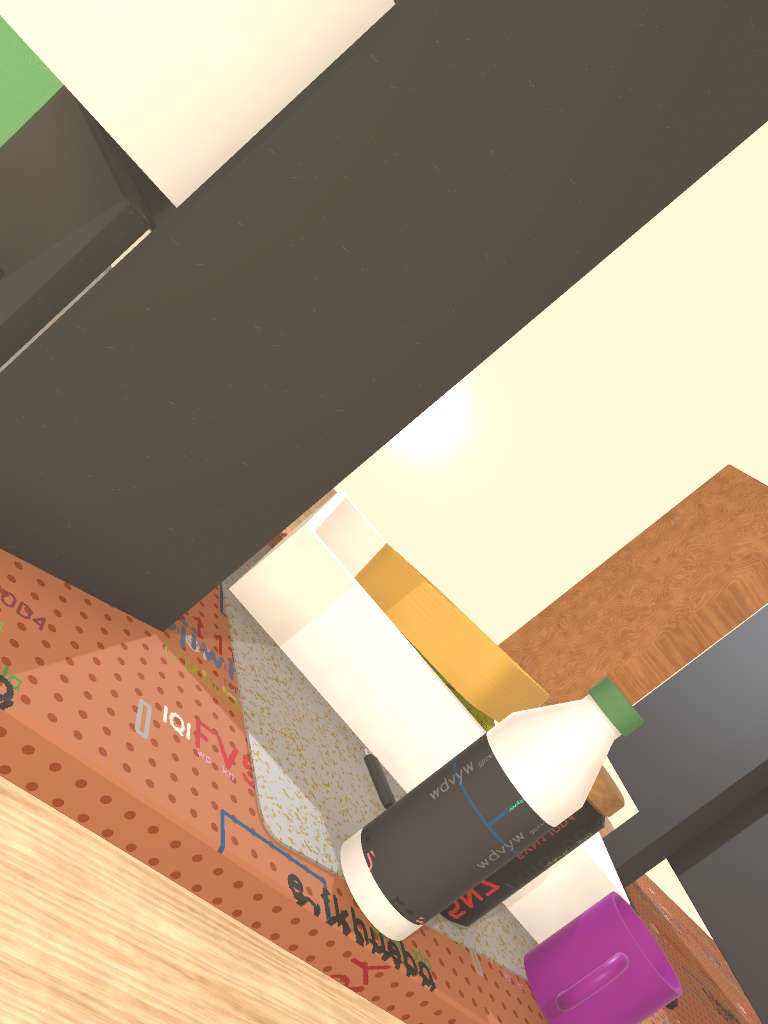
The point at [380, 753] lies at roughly 57 centimetres from the camera.
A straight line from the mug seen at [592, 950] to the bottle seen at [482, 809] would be 20 centimetres long.
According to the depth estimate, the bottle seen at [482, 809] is 39 centimetres from the camera.
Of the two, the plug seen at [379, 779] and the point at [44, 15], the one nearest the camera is the point at [44, 15].
